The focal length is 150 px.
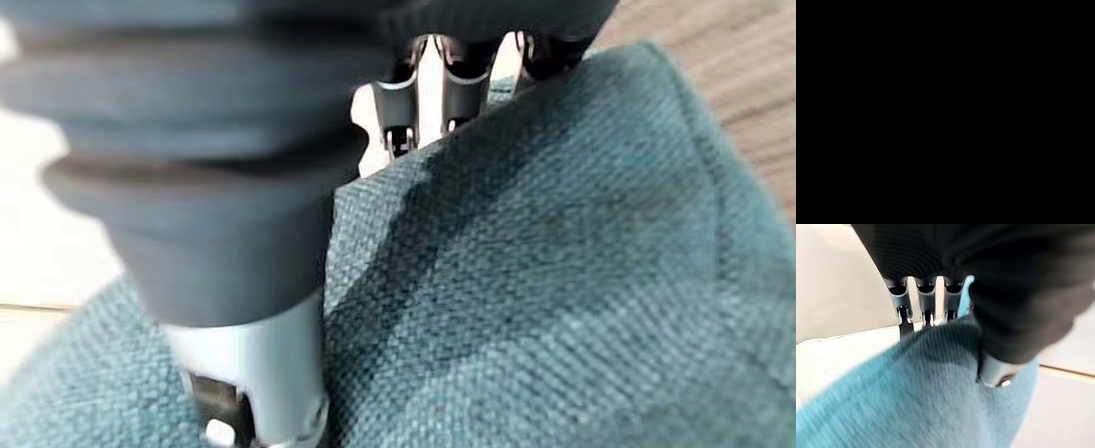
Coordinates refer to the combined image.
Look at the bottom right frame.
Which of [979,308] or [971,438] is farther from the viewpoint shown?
[971,438]

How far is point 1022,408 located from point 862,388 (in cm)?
14.8

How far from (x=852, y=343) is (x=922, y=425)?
0.819 feet

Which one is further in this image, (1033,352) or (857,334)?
(857,334)

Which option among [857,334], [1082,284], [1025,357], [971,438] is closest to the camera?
[1082,284]

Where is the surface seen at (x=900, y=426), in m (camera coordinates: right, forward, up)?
(-0.022, 0.066, -0.037)

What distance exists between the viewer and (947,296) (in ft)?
0.39

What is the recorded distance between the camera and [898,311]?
0.453ft

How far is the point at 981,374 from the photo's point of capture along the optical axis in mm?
89

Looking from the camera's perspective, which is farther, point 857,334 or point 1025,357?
point 857,334

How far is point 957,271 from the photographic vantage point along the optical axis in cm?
7.1

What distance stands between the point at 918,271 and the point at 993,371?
0.07 meters

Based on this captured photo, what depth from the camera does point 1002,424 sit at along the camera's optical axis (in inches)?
5.17

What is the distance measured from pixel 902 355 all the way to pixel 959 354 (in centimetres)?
3.0

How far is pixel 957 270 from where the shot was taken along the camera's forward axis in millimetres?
68

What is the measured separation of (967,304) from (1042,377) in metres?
0.81

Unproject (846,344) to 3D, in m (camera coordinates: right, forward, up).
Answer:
(-0.177, 0.253, 0.000)

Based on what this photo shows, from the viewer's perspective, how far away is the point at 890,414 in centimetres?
6.4

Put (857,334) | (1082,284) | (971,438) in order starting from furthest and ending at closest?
(857,334)
(971,438)
(1082,284)

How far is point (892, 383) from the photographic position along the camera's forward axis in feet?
0.22

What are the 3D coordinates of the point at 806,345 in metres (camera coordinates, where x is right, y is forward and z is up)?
(-0.227, 0.231, 0.000)

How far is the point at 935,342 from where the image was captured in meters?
0.08

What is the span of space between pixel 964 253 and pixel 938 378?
57mm
